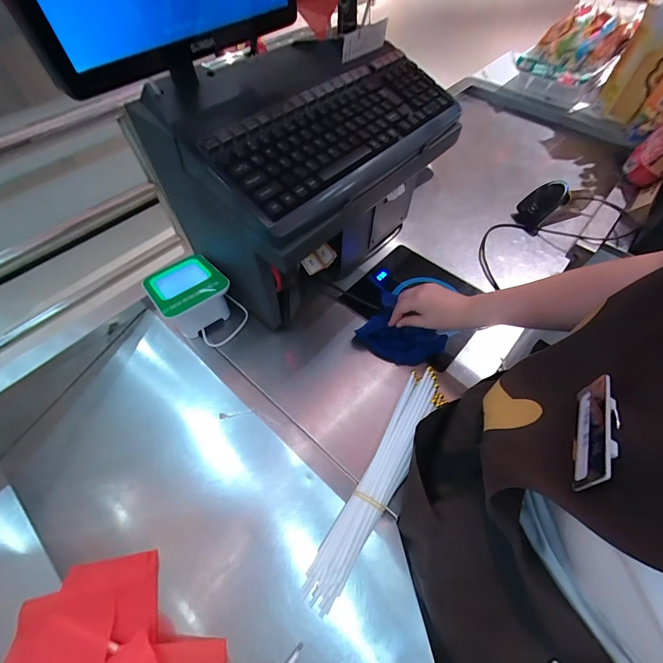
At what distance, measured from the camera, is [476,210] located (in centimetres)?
74.0

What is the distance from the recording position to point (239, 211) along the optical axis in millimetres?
345

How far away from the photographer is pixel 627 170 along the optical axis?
0.739m

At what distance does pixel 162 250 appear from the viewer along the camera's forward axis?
1.190m

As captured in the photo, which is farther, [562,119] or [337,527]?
[562,119]

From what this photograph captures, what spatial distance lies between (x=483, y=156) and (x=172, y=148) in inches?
33.07

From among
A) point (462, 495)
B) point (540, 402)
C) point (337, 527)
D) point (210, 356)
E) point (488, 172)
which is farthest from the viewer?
point (488, 172)

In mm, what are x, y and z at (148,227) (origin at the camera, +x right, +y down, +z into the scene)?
(-1005, -568, 1748)

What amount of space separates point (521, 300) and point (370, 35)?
446 mm

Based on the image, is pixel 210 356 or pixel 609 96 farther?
pixel 609 96

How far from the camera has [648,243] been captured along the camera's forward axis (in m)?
0.616

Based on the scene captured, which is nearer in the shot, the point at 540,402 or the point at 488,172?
the point at 540,402

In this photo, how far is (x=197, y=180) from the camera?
0.368 meters

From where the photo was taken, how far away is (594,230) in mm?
661

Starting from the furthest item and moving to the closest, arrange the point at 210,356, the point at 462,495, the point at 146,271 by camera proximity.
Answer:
the point at 146,271, the point at 210,356, the point at 462,495

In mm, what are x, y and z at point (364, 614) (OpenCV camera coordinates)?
(41, 354, 400)

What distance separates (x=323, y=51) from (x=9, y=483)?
2.704ft

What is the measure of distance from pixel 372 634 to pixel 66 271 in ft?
7.458

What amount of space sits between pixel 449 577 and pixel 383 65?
2.126 ft

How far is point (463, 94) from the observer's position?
0.989 m

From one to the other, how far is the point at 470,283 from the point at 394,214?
20.3cm

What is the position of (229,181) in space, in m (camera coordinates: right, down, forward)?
(-0.109, -0.159, 0.339)

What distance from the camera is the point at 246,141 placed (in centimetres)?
35.7
